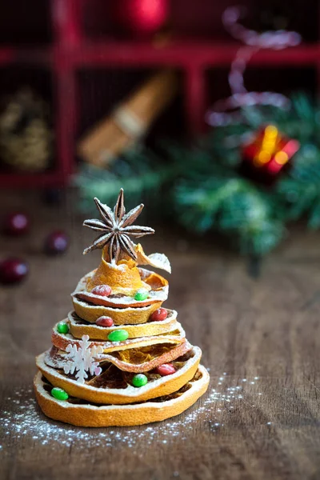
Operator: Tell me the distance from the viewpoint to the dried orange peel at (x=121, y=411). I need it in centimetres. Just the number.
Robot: 45.0
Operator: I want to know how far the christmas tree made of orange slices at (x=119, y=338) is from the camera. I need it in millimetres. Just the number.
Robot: 455
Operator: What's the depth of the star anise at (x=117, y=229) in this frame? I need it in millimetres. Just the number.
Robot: 465
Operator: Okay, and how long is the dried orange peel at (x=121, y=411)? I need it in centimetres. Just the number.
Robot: 6.6
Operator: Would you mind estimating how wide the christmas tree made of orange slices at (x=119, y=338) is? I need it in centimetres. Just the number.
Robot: 6.1
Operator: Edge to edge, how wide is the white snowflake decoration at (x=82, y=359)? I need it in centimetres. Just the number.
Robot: 1.8
